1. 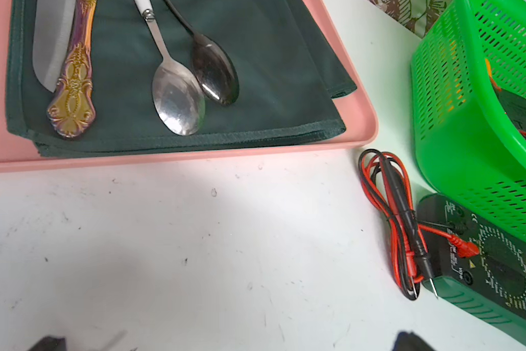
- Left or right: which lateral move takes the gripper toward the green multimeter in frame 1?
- Right
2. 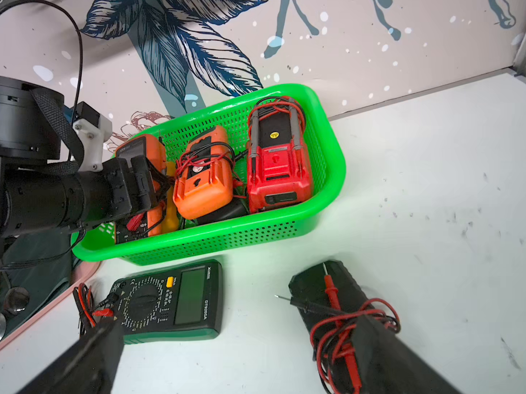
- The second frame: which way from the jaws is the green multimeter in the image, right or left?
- Left
